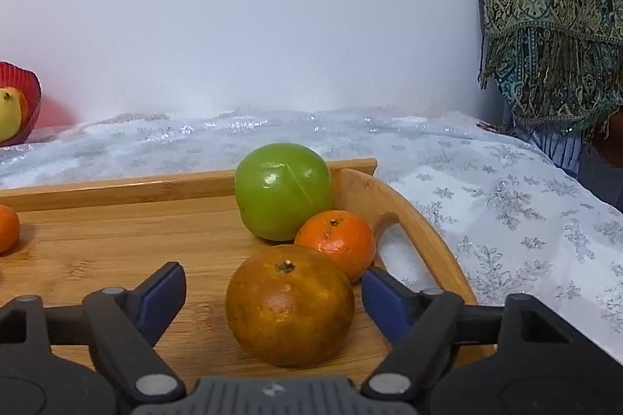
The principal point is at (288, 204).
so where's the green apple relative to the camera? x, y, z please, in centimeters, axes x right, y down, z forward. 0.3, 0.4, 21.6
